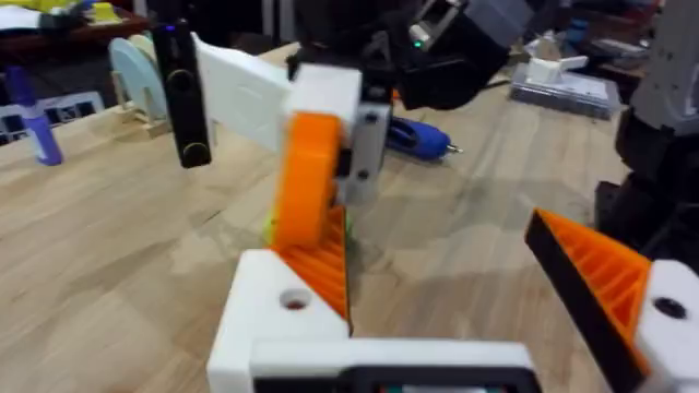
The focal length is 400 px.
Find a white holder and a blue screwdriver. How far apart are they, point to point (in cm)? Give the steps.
White holder: pixel (140, 112), depth ≈ 59.5 cm
Blue screwdriver: pixel (421, 138), depth ≈ 54.9 cm
Gap in the image plane ≈ 41.4 cm
Depth gap = 59.5 − 54.9 = 4.6 cm
Distance = √(gap in the image plane² + depth gap²) = √(41.4² + 4.6²) = 41.7 cm
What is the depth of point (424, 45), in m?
0.328
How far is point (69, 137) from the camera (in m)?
0.548
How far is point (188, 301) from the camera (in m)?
0.344
